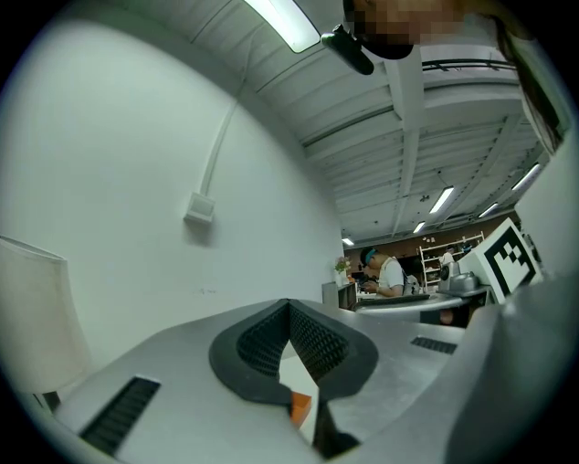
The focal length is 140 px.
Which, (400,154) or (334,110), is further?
(400,154)

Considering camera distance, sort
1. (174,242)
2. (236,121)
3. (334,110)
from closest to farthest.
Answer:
(174,242) → (236,121) → (334,110)

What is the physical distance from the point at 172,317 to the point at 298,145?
1.622 metres

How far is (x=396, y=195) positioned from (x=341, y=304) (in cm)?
241.7

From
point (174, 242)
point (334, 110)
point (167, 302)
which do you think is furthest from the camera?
point (334, 110)

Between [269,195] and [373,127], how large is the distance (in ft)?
4.334

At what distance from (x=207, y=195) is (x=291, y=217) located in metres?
0.560

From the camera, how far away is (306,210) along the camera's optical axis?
3.721ft

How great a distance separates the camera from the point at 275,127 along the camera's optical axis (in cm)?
100.7

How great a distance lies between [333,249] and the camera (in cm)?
154.1

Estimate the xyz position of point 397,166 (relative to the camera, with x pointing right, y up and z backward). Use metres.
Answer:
(1.635, 0.991, -1.667)

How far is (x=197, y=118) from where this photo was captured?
442 mm

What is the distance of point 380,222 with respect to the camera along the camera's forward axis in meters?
3.229

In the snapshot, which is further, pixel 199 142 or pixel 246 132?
pixel 246 132

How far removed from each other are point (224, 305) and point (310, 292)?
25.70 inches

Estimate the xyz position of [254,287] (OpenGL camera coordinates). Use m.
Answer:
(-0.150, -0.236, -0.556)

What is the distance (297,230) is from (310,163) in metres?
0.968

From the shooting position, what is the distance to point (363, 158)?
163.1cm

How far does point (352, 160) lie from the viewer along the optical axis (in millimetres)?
1676

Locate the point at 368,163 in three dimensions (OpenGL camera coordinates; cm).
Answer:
(111.9, 98.1, -169.1)

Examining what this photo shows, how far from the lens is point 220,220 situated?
0.492 metres

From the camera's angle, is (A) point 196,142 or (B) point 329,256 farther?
(B) point 329,256

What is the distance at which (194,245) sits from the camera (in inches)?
15.46
